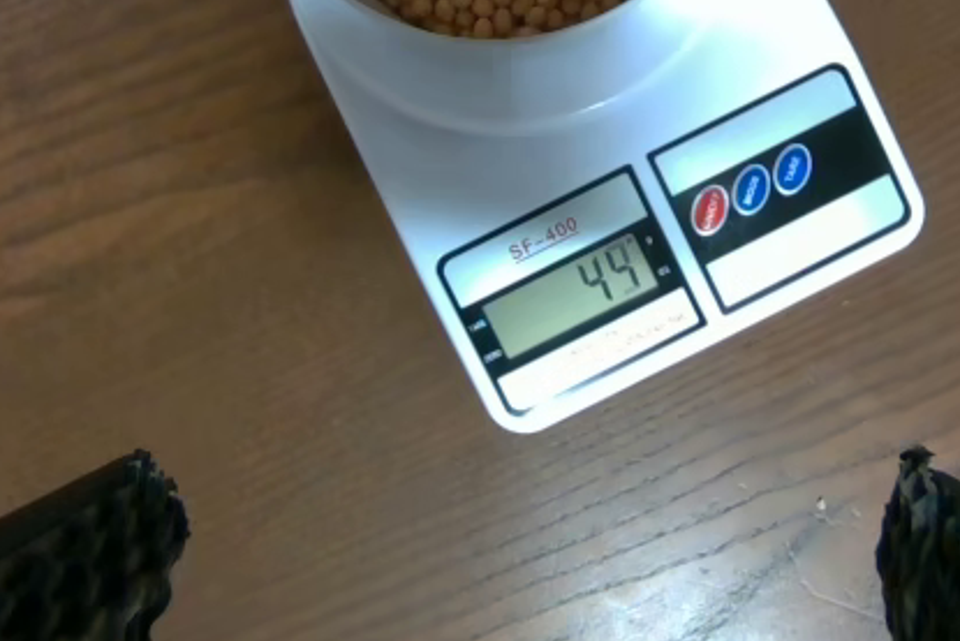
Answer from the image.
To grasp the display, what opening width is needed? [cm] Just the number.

1.9

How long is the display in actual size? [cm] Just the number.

5.1

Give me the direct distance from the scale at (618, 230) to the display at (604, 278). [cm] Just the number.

1.6

